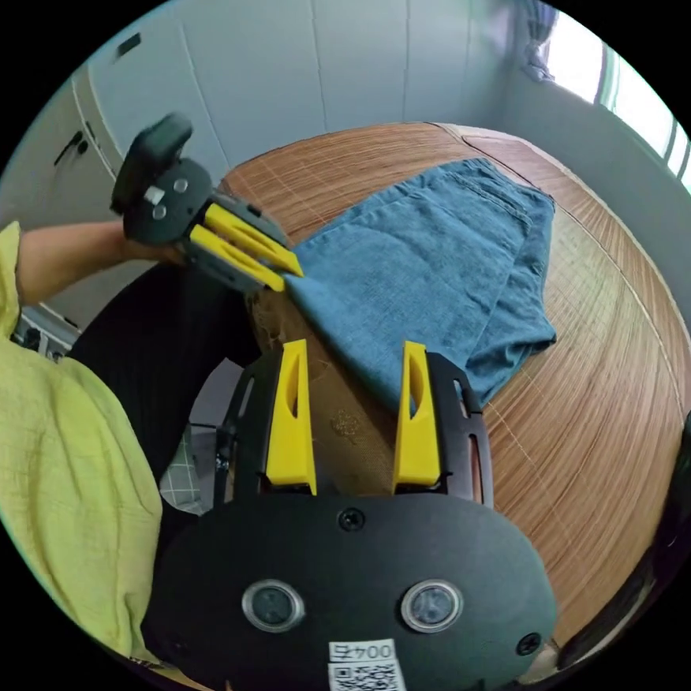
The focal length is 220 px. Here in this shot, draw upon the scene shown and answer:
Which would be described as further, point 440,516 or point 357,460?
point 357,460

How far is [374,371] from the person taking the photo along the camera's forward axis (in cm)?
22.3

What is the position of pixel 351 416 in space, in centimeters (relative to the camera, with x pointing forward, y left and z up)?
(23.8, -0.6, -7.9)

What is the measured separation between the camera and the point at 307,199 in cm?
38.9

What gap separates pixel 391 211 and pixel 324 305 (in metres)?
0.233

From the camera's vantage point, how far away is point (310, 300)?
26.4 centimetres

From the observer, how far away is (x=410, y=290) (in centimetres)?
27.9

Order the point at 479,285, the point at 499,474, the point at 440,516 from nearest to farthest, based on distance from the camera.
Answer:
1. the point at 440,516
2. the point at 499,474
3. the point at 479,285

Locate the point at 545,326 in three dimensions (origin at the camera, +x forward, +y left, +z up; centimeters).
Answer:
(22.5, -27.5, 3.0)

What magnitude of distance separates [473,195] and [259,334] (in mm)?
508

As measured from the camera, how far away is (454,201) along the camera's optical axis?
13.88 inches

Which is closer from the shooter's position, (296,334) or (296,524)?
(296,524)

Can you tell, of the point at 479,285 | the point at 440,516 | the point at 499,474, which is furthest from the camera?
the point at 479,285

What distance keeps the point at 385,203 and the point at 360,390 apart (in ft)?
1.092

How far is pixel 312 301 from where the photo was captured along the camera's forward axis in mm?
264

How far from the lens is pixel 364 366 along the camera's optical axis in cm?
22.6

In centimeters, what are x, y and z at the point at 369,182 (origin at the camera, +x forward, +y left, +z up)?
(40.8, -4.9, 35.9)

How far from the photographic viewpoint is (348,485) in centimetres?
22.0

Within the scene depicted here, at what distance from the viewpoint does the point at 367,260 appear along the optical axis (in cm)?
30.1

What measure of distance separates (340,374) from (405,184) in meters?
0.405

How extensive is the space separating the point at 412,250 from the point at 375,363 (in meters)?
0.194

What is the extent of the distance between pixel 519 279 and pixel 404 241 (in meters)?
0.200
